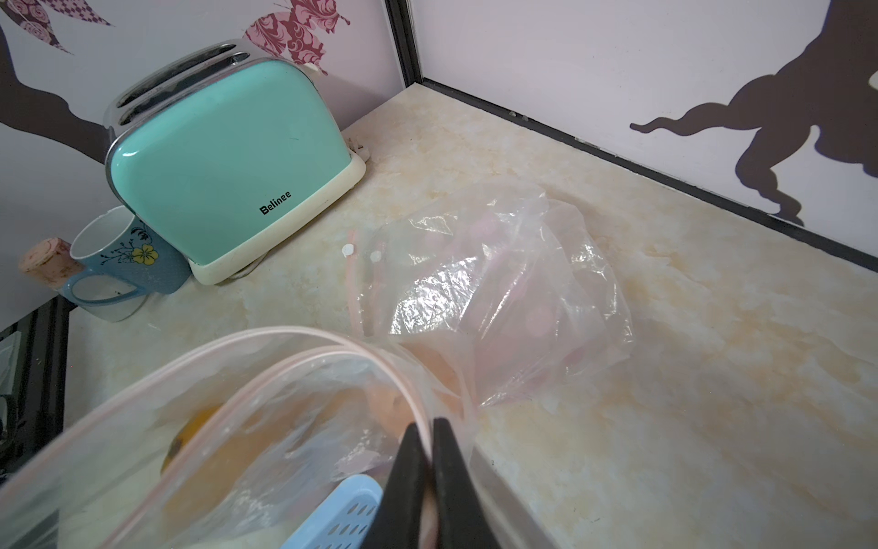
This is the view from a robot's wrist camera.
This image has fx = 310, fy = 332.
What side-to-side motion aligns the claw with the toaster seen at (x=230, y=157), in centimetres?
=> Should be 23.1 centimetres to the left.
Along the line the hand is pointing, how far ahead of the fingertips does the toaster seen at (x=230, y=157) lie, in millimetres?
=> About 303 millimetres along the axis.
